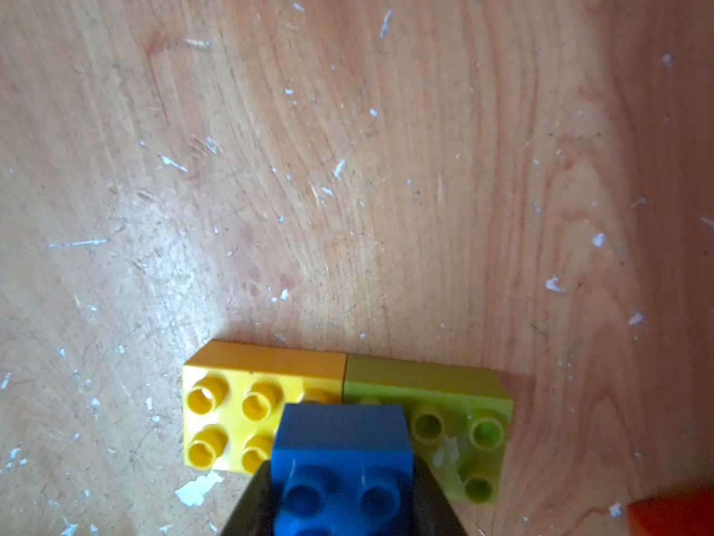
### Would turning the camera to the right make the yellow brick at (228, 411) drift toward the edge of the frame?
1. no
2. yes
2.

### From the camera's viewpoint, on which side of the lime brick at (453, 406) is the yellow brick at (228, 411) located: left or right?
1. right
2. left
2.

